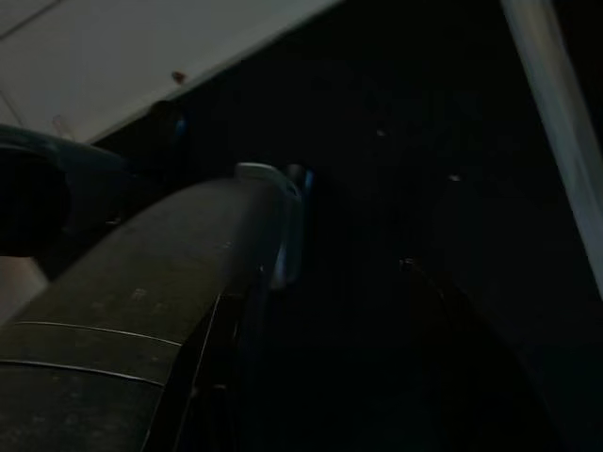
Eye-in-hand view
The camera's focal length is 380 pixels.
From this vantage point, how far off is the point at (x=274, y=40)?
I'd estimate 22.2 in.
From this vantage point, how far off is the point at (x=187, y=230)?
I'd estimate 6.0 in.
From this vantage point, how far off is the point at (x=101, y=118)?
I'd estimate 26.6 in.
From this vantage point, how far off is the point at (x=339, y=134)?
I'd estimate 22.6 in.
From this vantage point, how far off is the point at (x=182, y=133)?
I'd estimate 23.4 in.
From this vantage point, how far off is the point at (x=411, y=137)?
I'd estimate 21.6 in.
